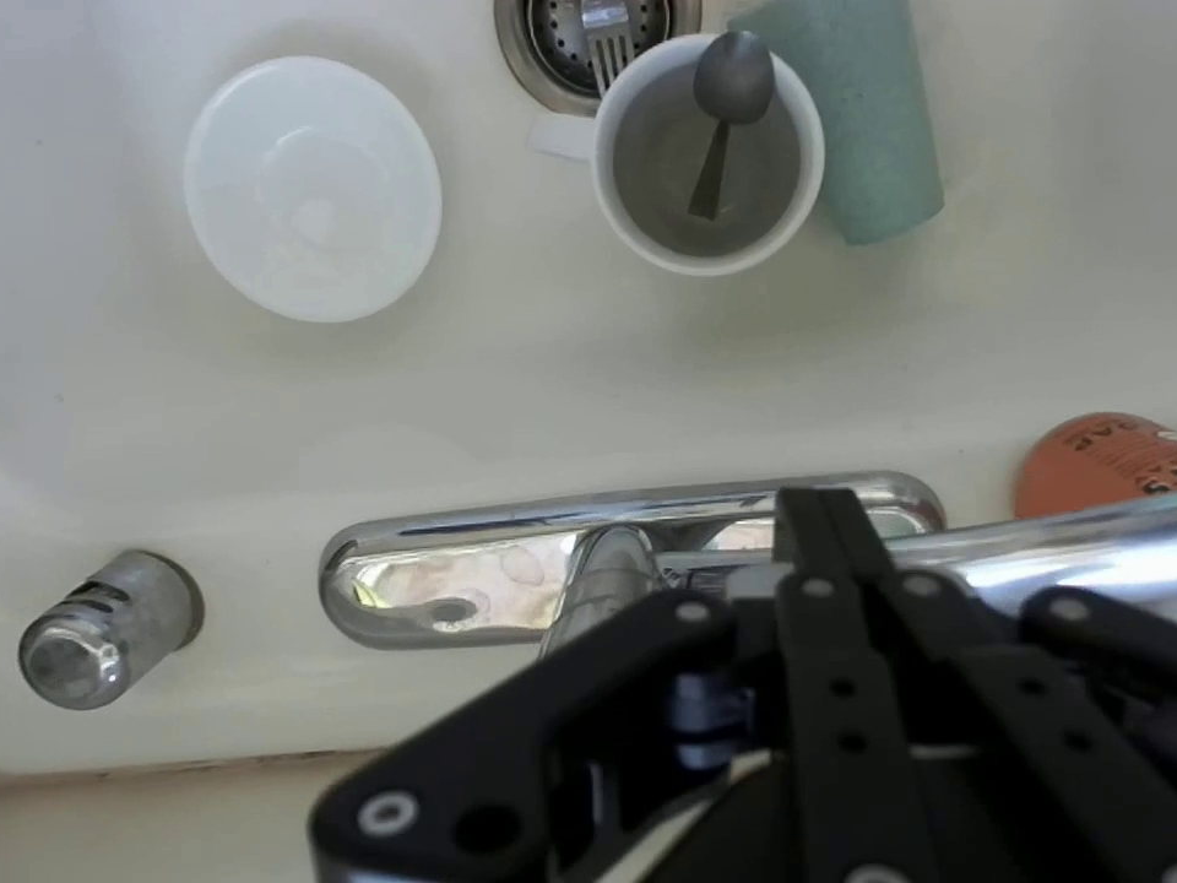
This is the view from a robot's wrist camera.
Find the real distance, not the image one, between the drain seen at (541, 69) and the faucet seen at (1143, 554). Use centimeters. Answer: 41.8cm
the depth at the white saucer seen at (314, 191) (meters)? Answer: 0.499m
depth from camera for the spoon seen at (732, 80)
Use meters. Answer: 0.378m
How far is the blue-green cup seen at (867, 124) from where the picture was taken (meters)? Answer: 0.442m
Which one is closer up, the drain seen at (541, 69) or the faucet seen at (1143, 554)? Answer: the faucet
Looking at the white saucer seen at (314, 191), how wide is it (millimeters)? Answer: 137mm
